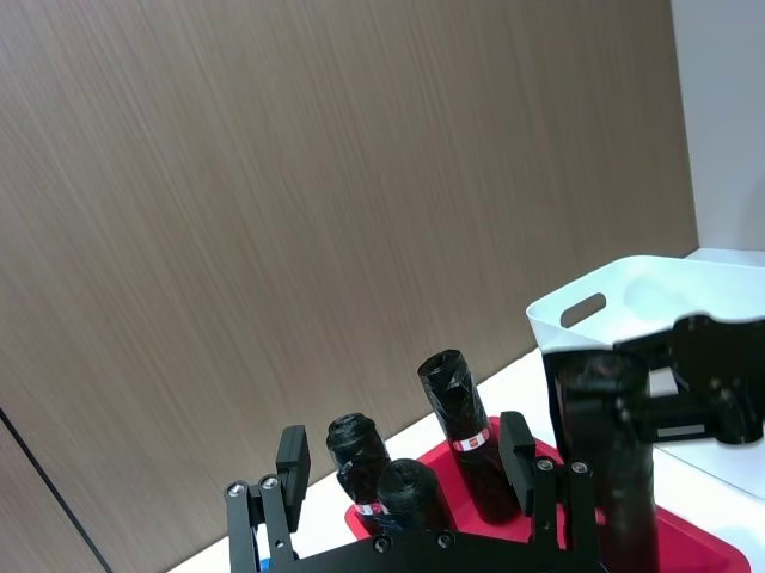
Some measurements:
### How much jaw opening does the black roll at [445, 373] require in centimeters? Tell me briefly.
roughly 3.8cm

### In the real world, how long is the black roll at [445, 373] in centimeters? Tell me briefly.
Looks like 16.1cm.

